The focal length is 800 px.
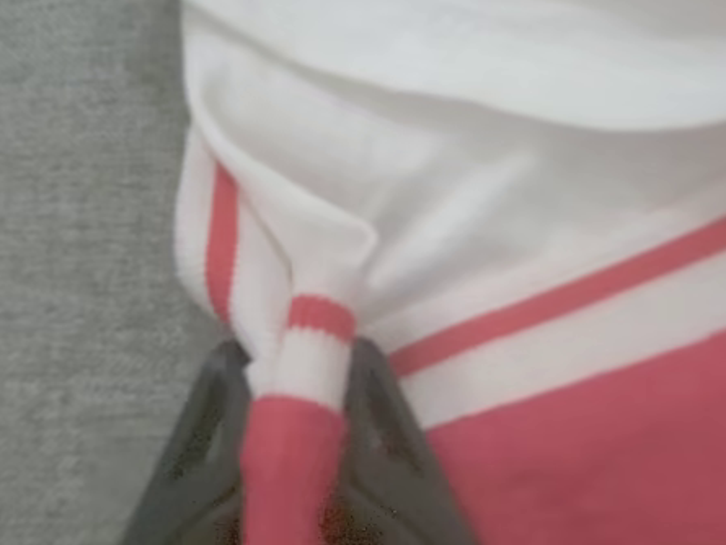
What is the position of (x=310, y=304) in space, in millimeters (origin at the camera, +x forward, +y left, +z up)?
(94, 6, -4)

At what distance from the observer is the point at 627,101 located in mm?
102

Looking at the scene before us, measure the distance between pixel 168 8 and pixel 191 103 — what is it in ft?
0.083

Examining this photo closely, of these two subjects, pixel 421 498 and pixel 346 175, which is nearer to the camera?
pixel 421 498

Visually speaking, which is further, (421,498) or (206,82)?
(206,82)

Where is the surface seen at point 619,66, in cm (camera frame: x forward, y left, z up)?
(10.5, -3.2, 2.6)

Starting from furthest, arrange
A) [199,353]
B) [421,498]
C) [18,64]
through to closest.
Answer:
[18,64]
[199,353]
[421,498]

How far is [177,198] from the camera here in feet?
0.365

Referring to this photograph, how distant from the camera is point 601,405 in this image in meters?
0.093

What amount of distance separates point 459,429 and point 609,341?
20 millimetres

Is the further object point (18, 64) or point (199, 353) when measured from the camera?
point (18, 64)

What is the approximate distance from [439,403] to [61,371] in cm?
5.0

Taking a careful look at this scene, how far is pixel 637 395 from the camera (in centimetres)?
9.3

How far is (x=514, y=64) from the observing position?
4.18 inches

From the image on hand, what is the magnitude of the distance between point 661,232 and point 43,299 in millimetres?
81

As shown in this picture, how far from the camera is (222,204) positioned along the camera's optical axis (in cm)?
10.6

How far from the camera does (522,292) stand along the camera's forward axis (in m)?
0.100

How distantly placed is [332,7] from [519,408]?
0.196 ft

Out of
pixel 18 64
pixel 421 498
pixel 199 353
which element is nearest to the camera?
pixel 421 498

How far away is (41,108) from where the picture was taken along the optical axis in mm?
120

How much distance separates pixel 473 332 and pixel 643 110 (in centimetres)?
3.5

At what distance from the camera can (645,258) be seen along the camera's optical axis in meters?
0.100

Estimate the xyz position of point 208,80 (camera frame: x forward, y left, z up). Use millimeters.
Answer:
(110, 22, 27)
